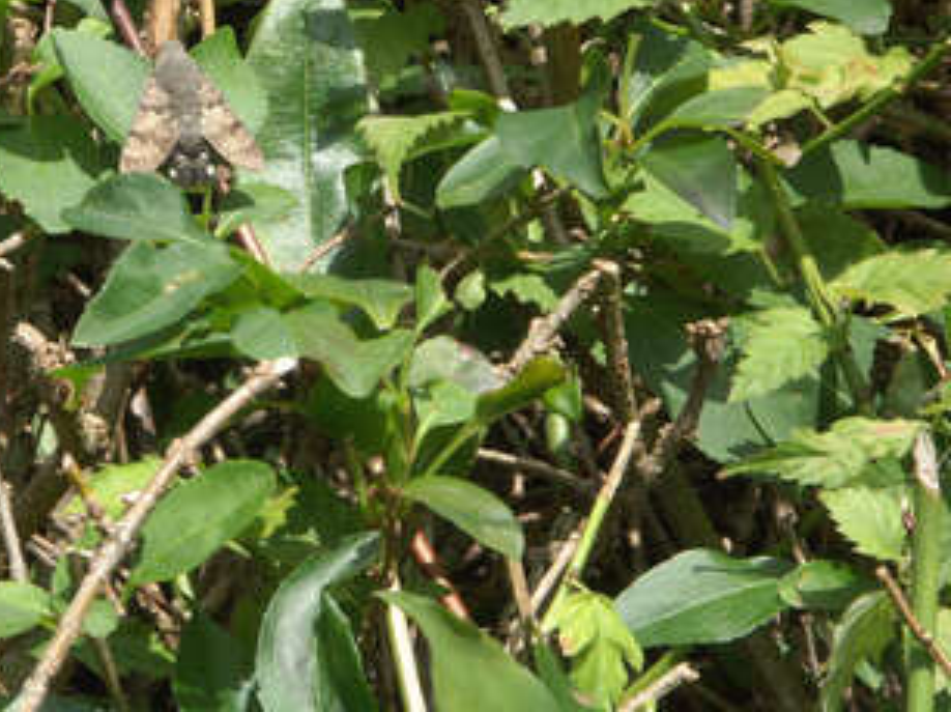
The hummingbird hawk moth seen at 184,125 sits 0.53 m from the camera.
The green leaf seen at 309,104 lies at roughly 0.56 m from the camera.
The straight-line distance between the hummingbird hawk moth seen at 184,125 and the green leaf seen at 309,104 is 0.04 m.
